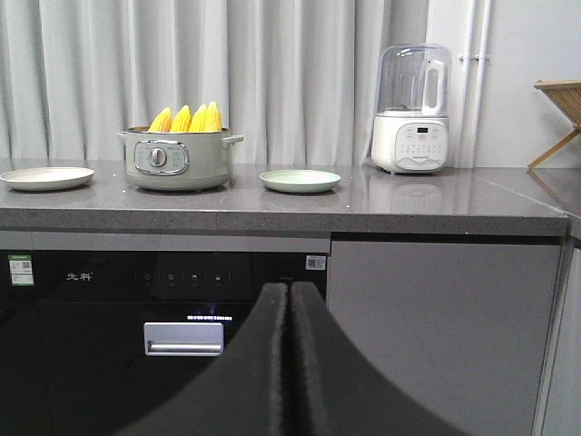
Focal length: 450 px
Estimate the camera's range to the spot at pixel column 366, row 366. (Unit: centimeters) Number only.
7.9
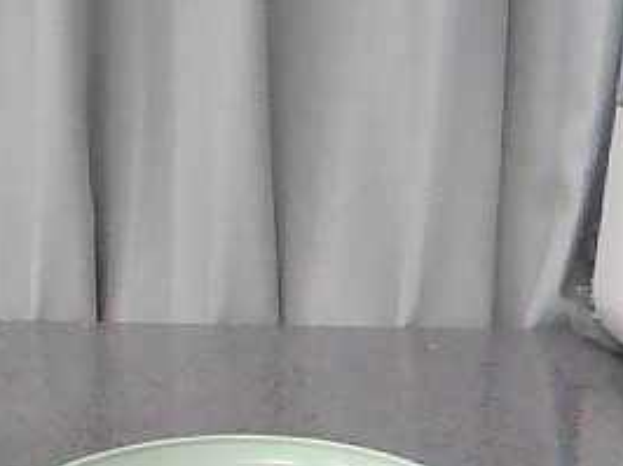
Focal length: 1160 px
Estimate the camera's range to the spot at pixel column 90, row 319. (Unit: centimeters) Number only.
82.5
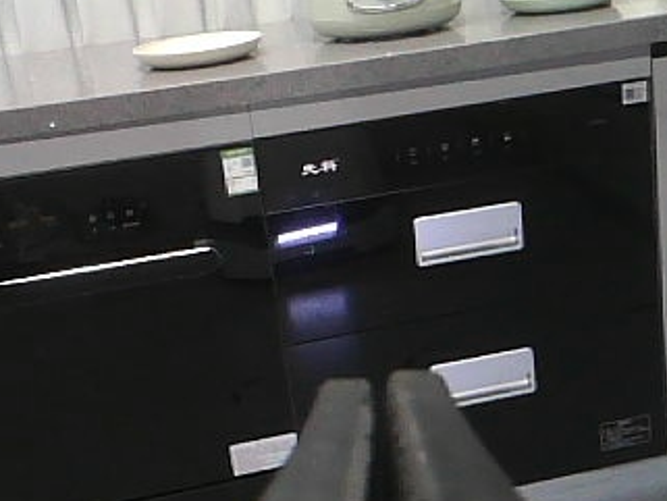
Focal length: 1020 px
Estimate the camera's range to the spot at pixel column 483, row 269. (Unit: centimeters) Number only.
153.6
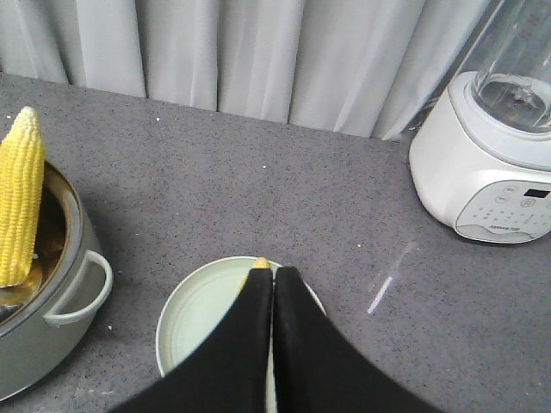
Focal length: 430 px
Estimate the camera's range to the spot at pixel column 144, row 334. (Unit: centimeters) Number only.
49.6
